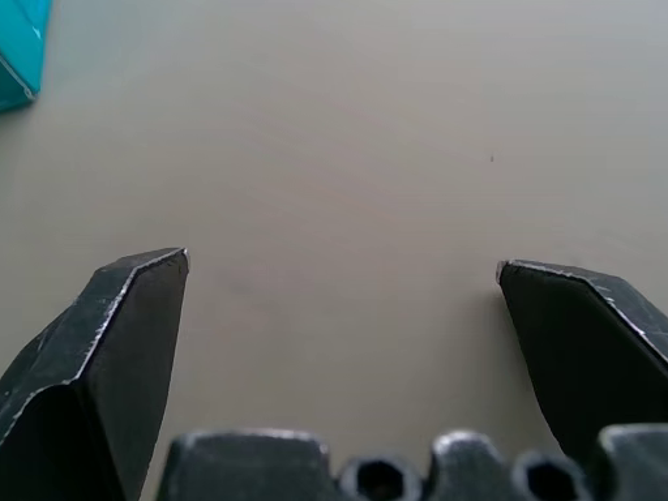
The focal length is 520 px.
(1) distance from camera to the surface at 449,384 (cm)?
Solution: 9.9 centimeters.
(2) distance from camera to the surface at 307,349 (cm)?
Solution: 10.2 centimeters.
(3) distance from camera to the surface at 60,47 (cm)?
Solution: 15.9 centimeters.
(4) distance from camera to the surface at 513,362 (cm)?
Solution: 10.0 centimeters.
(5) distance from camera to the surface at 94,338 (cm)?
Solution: 6.0 centimeters.
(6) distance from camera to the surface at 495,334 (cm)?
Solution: 10.2 centimeters.
